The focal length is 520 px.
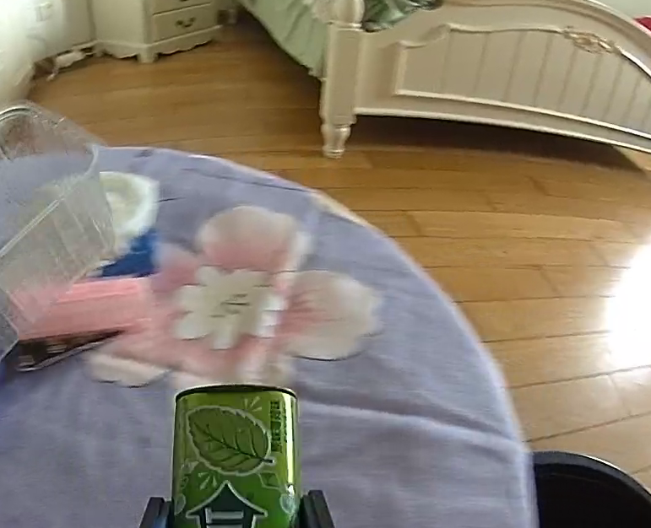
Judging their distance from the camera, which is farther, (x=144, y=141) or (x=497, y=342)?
(x=144, y=141)

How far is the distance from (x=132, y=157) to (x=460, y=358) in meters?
0.290

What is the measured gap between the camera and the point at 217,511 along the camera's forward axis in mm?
96

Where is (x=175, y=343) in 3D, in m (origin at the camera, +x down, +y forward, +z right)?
(0.040, 0.259, -0.078)

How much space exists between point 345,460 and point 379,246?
0.155 metres

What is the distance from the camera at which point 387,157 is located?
168.1 centimetres

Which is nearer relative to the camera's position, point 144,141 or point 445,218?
point 445,218

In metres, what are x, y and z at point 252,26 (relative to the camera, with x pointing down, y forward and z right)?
(-1.440, 2.864, -0.369)

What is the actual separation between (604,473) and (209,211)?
35.7 centimetres

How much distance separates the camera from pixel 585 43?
62.66 inches

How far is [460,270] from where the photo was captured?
126.1 centimetres

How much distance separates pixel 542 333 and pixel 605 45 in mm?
1230

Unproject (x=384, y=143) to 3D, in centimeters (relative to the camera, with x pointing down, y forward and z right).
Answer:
(-41.9, 176.2, 21.0)

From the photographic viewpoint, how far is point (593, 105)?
178.6cm

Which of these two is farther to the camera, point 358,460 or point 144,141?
point 144,141

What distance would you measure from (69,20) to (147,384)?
8.755ft

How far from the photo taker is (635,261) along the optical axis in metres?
1.489

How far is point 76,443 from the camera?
0.673 ft

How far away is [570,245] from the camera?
4.799 feet

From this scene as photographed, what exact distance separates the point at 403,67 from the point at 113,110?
1081 mm

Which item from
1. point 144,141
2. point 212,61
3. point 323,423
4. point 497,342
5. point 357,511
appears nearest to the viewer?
point 357,511

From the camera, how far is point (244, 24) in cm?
290.3

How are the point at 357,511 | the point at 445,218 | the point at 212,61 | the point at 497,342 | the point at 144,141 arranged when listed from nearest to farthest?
the point at 357,511
the point at 497,342
the point at 445,218
the point at 144,141
the point at 212,61
